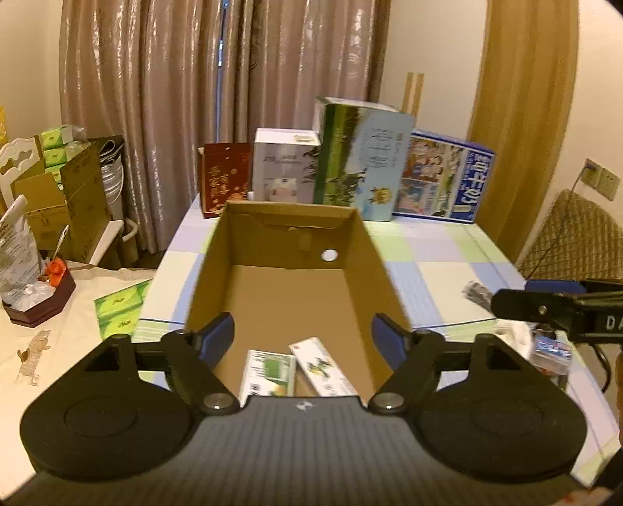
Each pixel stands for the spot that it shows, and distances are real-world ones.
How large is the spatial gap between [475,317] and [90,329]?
0.927 meters

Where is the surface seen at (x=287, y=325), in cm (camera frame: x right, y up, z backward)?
(-2.4, -11.6, -41.7)

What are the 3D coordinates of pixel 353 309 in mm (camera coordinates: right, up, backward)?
(78, -101, -455)

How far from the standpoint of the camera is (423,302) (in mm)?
485

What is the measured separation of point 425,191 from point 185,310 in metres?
0.627

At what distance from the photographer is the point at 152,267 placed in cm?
158.0

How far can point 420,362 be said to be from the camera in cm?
7.6

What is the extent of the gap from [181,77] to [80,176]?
745 mm

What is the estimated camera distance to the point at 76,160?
816 millimetres

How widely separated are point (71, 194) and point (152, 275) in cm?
46.3

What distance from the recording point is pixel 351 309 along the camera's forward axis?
45.5 centimetres

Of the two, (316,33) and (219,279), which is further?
(316,33)

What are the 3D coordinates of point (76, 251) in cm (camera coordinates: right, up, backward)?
(-85.7, -2.0, -85.0)

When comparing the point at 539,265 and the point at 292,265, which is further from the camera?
the point at 539,265

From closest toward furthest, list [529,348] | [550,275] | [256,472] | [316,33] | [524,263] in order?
[256,472] → [529,348] → [550,275] → [524,263] → [316,33]

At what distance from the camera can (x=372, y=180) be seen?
0.642 m

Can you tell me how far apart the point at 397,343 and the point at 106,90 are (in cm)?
179.0

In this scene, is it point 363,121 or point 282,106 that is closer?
point 363,121

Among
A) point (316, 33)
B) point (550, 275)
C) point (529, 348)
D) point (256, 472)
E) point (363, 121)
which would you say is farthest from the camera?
point (316, 33)

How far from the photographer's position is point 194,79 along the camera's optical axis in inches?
47.69

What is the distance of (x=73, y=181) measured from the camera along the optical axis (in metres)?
0.802

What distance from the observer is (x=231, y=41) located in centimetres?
110.6

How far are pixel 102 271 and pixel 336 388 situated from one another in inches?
34.94
